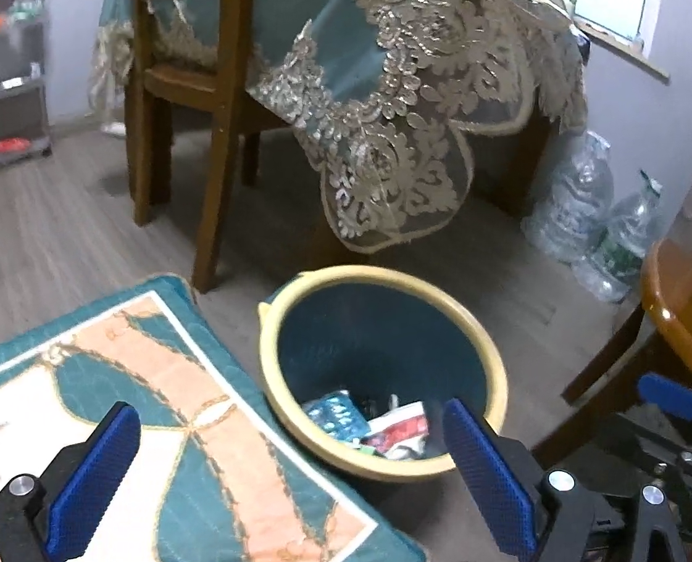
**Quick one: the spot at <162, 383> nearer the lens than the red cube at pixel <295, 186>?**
I don't see a red cube.

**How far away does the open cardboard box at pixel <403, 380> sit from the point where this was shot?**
This image doesn't seem to have an open cardboard box in it.

